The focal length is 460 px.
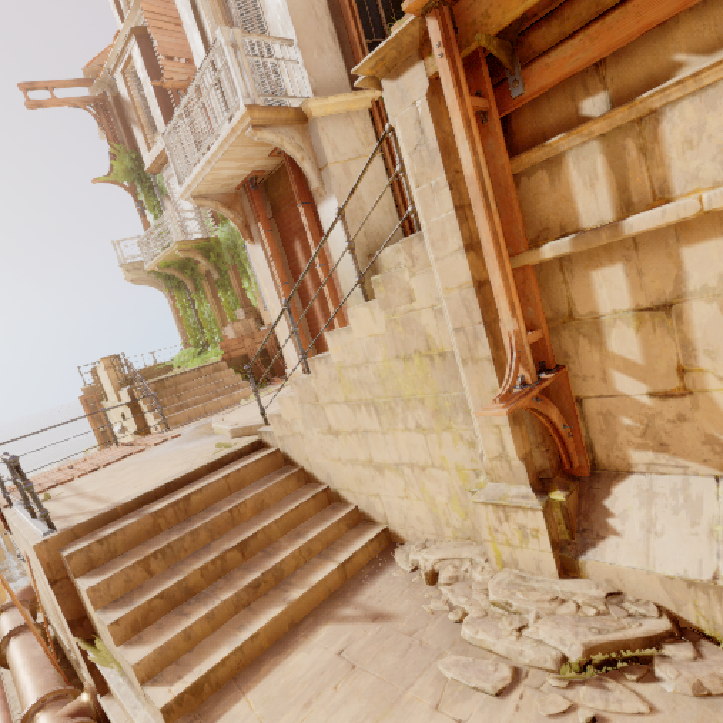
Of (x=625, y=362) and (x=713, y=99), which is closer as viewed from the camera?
(x=713, y=99)

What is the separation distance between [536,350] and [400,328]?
4.54 feet

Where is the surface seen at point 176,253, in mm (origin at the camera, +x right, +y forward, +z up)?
(-7079, 17715, 4083)

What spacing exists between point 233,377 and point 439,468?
9907 mm

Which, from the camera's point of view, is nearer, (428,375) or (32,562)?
(428,375)

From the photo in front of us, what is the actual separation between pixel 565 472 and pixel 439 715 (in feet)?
6.77

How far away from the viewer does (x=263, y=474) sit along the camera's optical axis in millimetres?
6559

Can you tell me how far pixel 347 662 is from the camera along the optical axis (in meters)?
3.78

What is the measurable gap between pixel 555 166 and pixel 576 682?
3.56 metres

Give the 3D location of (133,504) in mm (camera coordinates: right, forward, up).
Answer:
(-2915, 5741, -1837)

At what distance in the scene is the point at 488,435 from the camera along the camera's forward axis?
3.81m

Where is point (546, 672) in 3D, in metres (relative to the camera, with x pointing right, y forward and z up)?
(1.33, 3.13, -2.23)

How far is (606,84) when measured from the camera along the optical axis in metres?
2.98

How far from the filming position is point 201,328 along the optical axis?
21069 millimetres

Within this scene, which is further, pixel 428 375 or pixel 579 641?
pixel 428 375

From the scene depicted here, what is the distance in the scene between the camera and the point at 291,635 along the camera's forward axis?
434 cm

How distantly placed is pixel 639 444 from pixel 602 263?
136cm

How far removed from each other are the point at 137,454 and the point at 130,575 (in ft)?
15.5

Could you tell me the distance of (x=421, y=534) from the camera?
5142 millimetres

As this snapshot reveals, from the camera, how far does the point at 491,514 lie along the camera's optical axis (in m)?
3.86

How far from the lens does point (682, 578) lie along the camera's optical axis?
2997mm

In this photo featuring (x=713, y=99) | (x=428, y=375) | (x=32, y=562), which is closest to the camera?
(x=713, y=99)

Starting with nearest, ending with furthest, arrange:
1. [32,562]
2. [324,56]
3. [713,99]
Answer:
[713,99], [32,562], [324,56]
